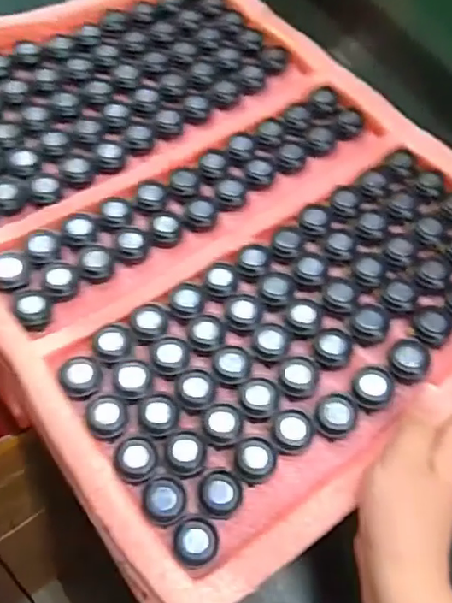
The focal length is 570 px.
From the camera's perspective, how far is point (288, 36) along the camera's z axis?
0.57 meters

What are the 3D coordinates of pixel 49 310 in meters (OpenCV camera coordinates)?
(-0.127, 0.009, 0.403)

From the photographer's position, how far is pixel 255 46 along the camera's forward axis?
0.57m

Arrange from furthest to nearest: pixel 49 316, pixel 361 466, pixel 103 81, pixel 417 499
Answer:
pixel 103 81 > pixel 49 316 > pixel 361 466 > pixel 417 499

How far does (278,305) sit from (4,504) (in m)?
0.40

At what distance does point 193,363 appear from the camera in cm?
39.7

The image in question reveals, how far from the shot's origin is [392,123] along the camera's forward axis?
19.98 inches

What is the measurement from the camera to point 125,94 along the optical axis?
52.1 cm

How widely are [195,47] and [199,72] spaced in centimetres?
3.4

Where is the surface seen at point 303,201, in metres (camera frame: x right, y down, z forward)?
(0.061, -0.076, 0.462)

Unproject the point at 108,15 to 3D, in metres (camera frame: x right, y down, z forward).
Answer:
(-0.112, -0.266, 0.571)

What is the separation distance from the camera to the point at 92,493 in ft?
1.10

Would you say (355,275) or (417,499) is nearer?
(417,499)

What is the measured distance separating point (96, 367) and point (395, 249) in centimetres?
23.5

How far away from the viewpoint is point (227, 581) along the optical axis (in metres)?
0.31

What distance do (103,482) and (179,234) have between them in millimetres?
207

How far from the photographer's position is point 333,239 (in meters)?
0.44

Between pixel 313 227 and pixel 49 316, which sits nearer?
pixel 49 316

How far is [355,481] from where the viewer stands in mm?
333

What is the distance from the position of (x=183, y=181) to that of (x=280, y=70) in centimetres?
16.6

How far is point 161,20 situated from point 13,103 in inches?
6.90

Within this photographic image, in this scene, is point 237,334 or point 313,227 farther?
point 313,227

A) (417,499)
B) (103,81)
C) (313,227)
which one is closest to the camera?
(417,499)
